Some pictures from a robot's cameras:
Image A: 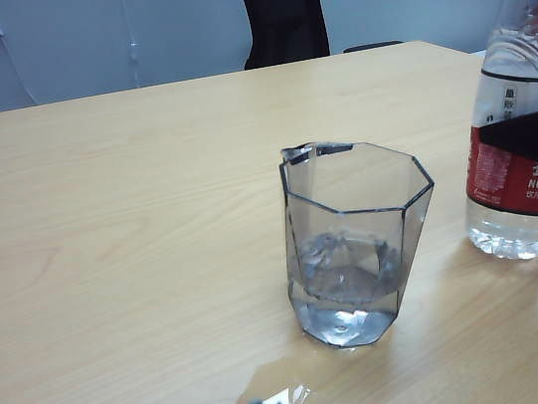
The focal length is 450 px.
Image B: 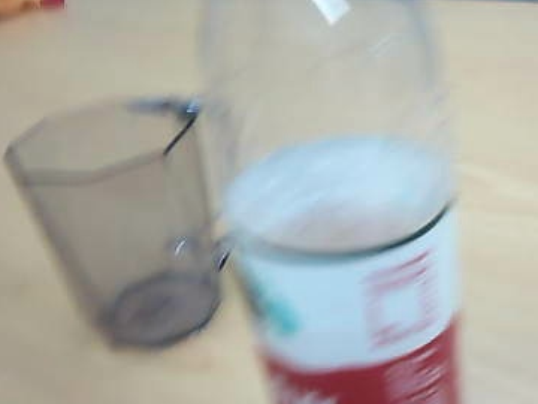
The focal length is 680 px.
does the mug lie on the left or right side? Left
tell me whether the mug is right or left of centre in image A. Right
